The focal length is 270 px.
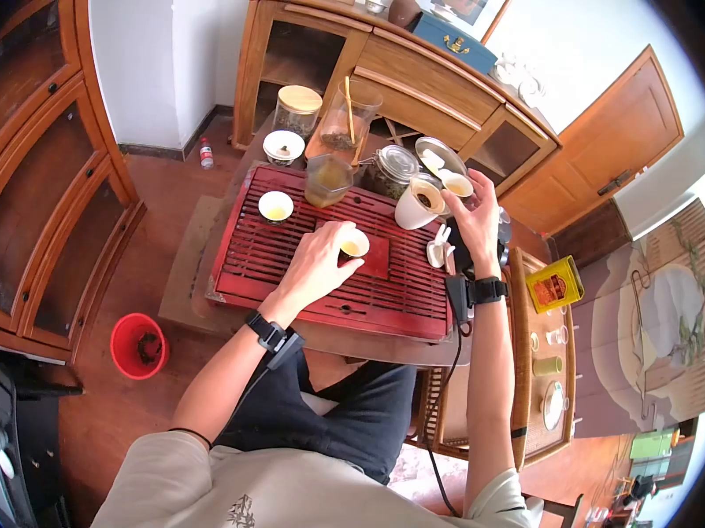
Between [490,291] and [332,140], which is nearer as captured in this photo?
[490,291]

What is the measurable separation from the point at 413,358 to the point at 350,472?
0.239 metres

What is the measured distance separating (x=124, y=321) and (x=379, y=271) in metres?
0.802

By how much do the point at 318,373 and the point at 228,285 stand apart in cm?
74.5

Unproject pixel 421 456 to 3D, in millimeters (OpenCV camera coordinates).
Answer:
(337, 883, 994)

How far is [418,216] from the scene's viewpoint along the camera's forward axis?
45.4 cm

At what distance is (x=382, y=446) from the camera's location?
0.476m

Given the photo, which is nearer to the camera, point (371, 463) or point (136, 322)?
point (371, 463)

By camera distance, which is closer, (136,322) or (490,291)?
(490,291)

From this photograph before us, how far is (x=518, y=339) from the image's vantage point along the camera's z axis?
0.684 meters

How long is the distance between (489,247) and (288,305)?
29.5 cm

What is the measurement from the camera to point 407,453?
995mm

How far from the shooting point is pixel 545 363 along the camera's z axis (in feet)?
2.236

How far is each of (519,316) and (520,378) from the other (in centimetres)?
18.8

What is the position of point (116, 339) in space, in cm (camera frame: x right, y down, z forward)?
(-76.4, 23.8, 60.6)

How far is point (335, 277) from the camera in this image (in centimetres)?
39.0

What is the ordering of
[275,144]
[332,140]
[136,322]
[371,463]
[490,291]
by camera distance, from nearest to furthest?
[490,291], [371,463], [275,144], [332,140], [136,322]

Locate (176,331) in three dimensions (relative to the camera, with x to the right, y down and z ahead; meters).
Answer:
(-0.660, 0.251, 0.841)

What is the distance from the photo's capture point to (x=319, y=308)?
0.405 meters

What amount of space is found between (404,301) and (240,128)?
1081mm

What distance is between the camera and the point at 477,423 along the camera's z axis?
31.4cm

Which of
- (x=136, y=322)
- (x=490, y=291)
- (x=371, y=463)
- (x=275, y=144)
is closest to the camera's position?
(x=490, y=291)

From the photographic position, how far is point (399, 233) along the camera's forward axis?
20.84 inches
